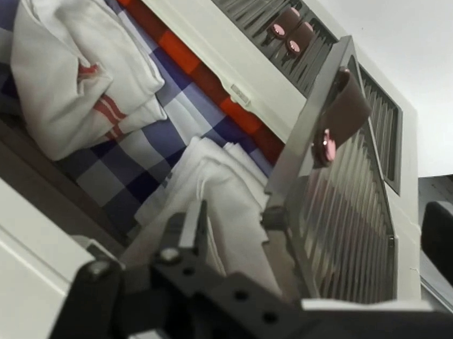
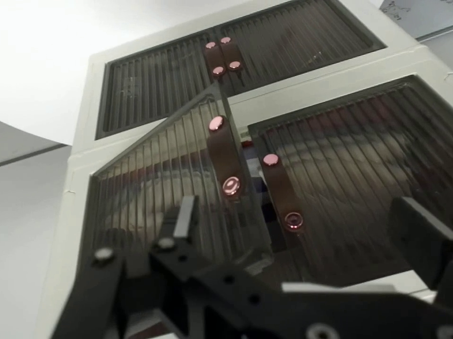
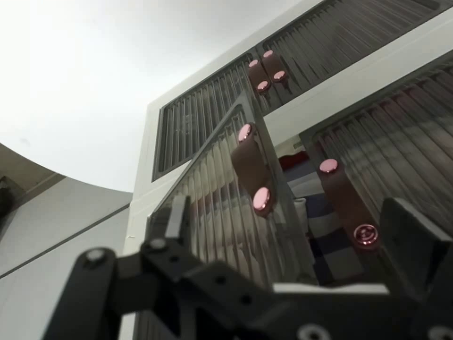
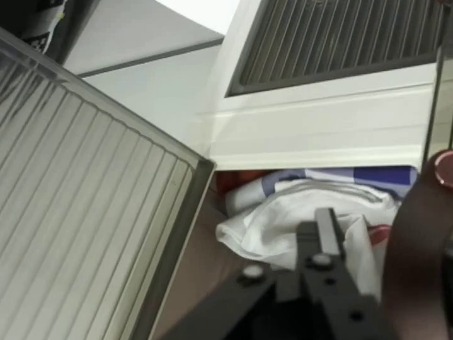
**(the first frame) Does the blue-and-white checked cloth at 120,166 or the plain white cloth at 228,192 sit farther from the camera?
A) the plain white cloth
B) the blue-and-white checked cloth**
B) the blue-and-white checked cloth

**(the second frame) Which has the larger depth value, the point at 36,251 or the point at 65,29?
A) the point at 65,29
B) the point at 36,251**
B) the point at 36,251

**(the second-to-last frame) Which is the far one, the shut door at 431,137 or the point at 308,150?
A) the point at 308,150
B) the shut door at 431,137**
A) the point at 308,150

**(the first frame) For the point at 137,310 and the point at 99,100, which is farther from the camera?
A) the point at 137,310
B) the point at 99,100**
B) the point at 99,100

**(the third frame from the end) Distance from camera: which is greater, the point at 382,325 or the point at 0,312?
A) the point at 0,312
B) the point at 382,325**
A) the point at 0,312

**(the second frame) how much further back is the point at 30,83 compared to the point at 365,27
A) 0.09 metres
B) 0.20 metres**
B) 0.20 metres

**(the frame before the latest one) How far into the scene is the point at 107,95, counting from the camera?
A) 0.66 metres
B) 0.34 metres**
A) 0.66 metres

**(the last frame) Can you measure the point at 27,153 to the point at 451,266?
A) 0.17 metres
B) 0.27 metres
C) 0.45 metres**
B) 0.27 metres

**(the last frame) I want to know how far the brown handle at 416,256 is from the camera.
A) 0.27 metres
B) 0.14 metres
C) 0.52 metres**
B) 0.14 metres

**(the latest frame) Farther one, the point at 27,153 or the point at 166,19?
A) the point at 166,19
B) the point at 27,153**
A) the point at 166,19

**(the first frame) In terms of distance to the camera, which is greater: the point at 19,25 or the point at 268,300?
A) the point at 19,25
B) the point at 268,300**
A) the point at 19,25

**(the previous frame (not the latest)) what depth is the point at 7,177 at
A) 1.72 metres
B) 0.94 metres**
A) 1.72 metres

